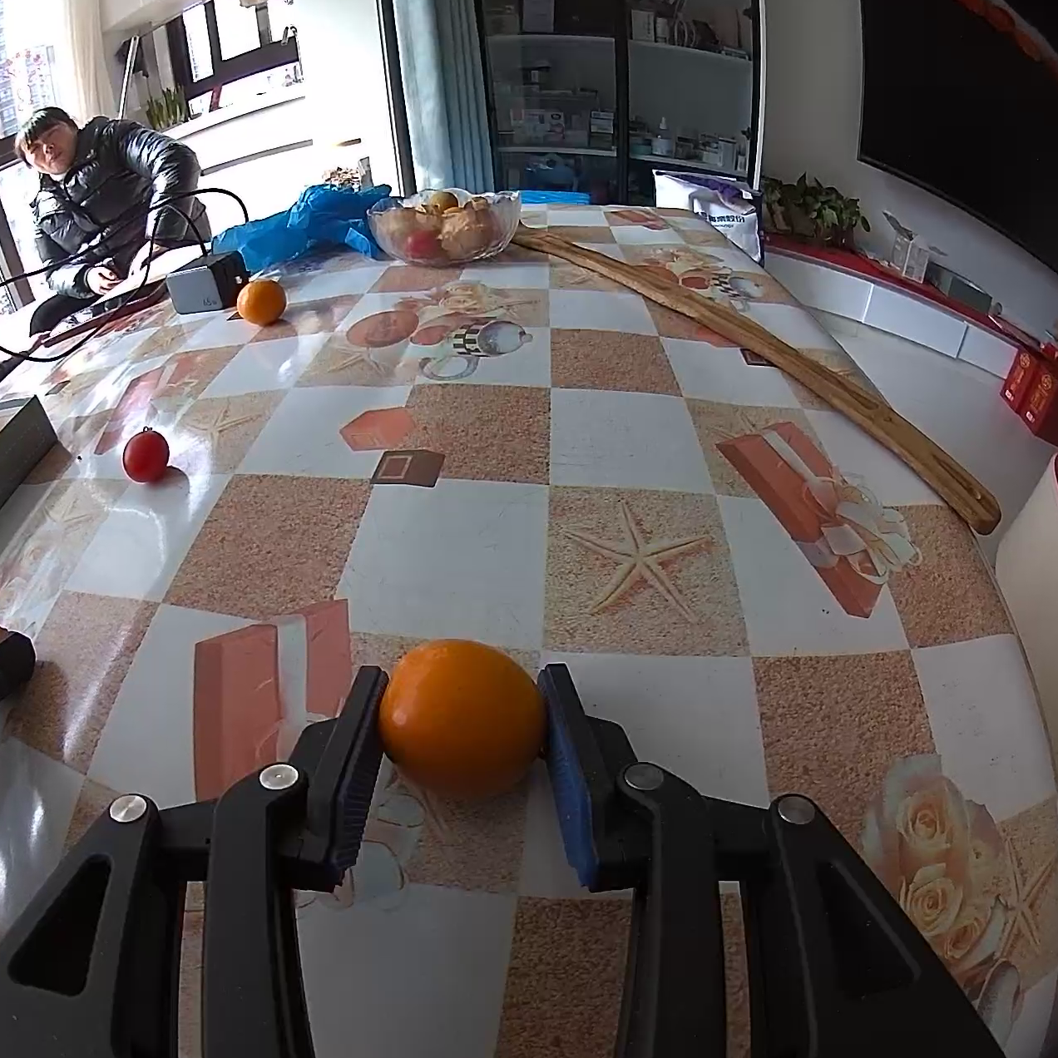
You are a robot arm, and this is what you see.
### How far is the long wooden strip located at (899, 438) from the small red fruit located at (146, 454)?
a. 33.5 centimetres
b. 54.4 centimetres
a

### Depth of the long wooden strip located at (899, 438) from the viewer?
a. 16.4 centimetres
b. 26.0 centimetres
a

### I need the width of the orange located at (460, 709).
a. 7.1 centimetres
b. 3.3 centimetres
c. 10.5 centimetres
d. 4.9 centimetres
b

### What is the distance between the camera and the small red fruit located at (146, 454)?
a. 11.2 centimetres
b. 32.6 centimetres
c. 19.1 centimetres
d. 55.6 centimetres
c

